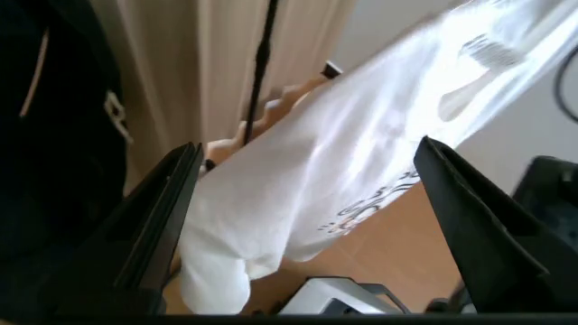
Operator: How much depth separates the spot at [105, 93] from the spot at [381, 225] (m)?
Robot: It's 1.065 m farther away.
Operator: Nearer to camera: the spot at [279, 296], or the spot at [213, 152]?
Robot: The nearer one is the spot at [279, 296].
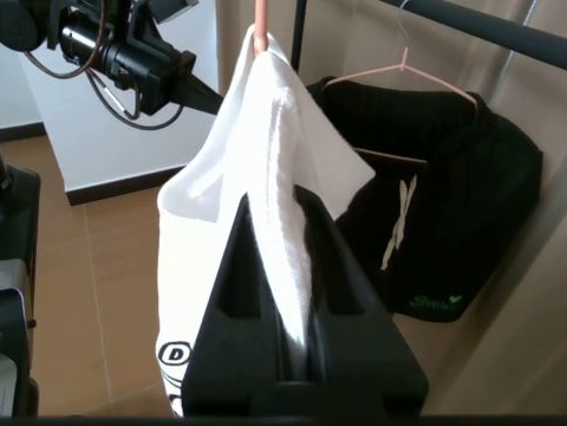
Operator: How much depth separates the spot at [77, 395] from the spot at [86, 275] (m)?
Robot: It's 0.364 m farther away.
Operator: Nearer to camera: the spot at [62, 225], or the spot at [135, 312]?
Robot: The nearer one is the spot at [135, 312].
